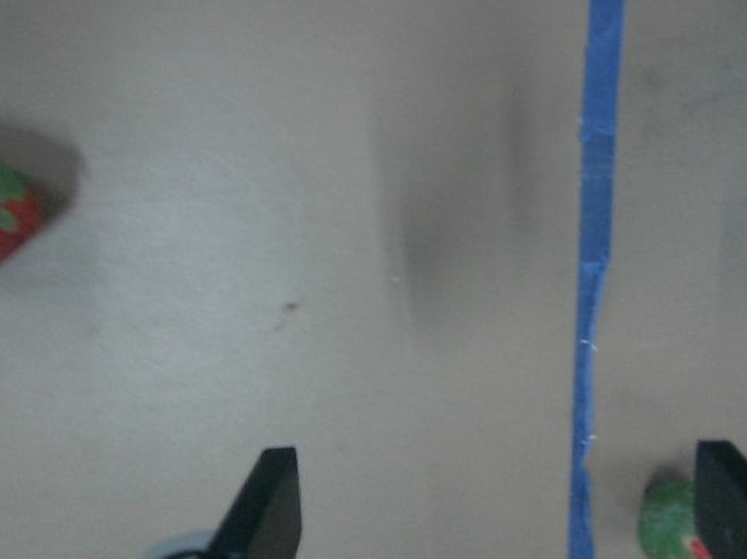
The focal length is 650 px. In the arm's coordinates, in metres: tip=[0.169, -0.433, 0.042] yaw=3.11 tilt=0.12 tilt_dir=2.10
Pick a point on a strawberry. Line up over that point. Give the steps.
Strawberry: at (16, 205)
Going straight down, the gripper lands at: (473, 376)
Gap right in the image ~ -0.118 m
Gap up in the image ~ 0.064 m
Image right, in the arm's axes = (cos(yaw), sin(yaw)) = (cos(3.11), sin(3.11)) = (-1.000, 0.032)
Image up, in the arm's axes = (-sin(yaw), cos(yaw)) = (-0.032, -1.000)
Move = gap right * image right + gap up * image up = -0.118 * (-1.000, 0.032) + 0.064 * (-0.032, -1.000) = (0.116, -0.068) m
Target = tip + move = (0.169, -0.433) + (0.116, -0.068) = (0.285, -0.501) m
Length of the move = sqrt(0.116**2 + (-0.068)**2) = 0.134 m
Lined up before moving (within 0.02 m)? 0.134 >= 0.02, so no
